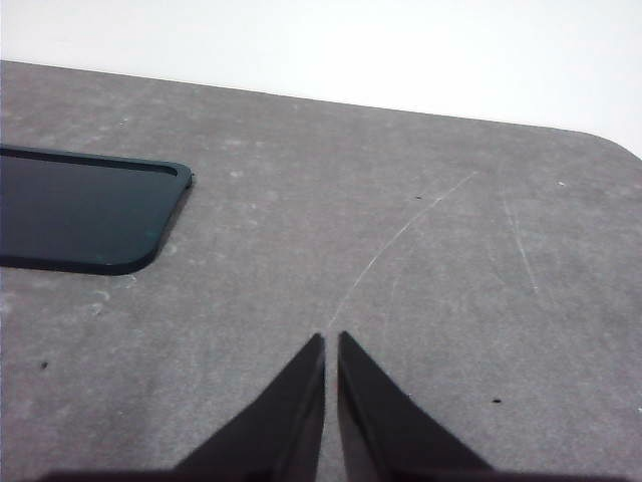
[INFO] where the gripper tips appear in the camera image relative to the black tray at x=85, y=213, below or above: Below.
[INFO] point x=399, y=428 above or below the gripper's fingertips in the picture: Below.
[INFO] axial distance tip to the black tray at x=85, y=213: 23.4 cm.
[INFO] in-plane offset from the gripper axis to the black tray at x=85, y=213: Left 19.0 cm; down 3.7 cm.
